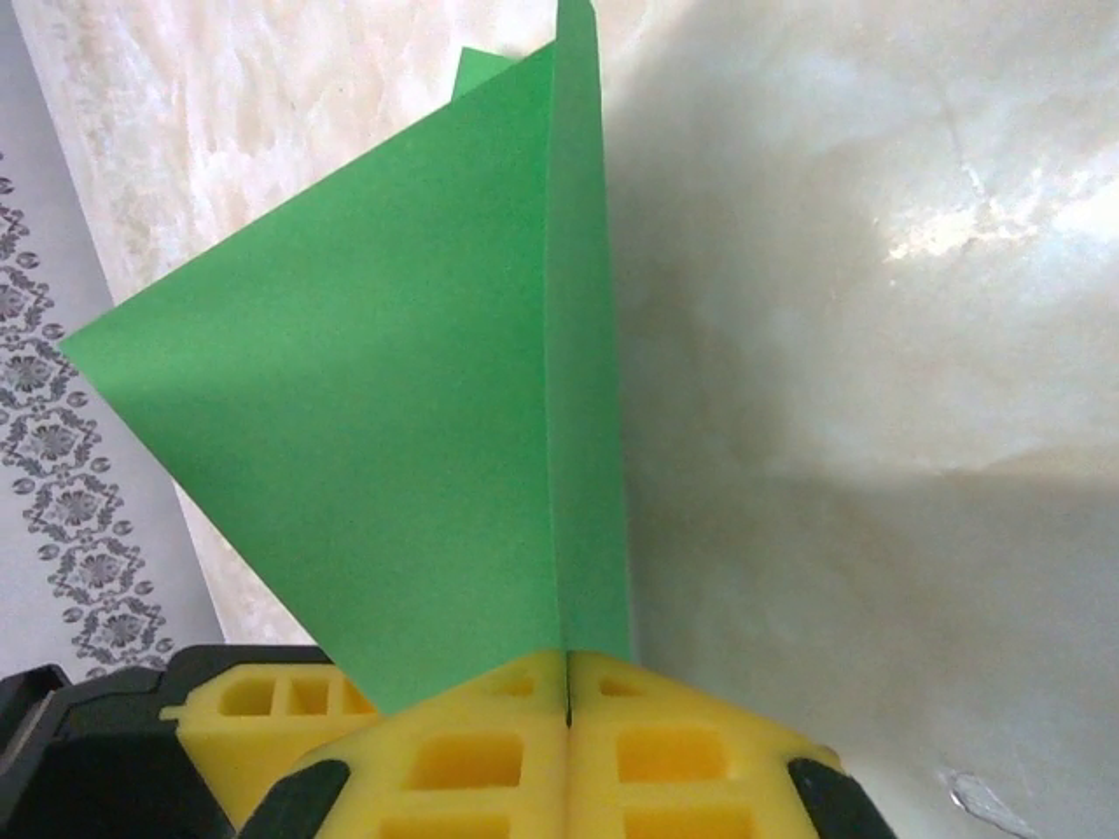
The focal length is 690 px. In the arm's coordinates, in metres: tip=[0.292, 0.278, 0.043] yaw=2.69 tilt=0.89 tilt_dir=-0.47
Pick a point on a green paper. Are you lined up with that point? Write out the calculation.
Green paper: pixel (375, 380)
Going straight down, the gripper lands at: (722, 587)
Offset right in the image ≈ -0.043 m
Offset up in the image ≈ 0.032 m
Image right, in the arm's axes = (cos(yaw), sin(yaw)) = (cos(2.69), sin(2.69)) = (-0.900, 0.436)
Image up, in the arm's axes = (-sin(yaw), cos(yaw)) = (-0.436, -0.900)
Move = offset right × image right + offset up × image up = -0.043 × (-0.900, 0.436) + 0.032 × (-0.436, -0.900) = (0.025, -0.048) m
Goal = tip + move = (0.292, 0.278) + (0.025, -0.048) = (0.317, 0.230) m
Distance to move = √(0.025² + (-0.048)²) = 0.054 m
Lined up (within 0.02 m)? 0.054 ≥ 0.02, so no
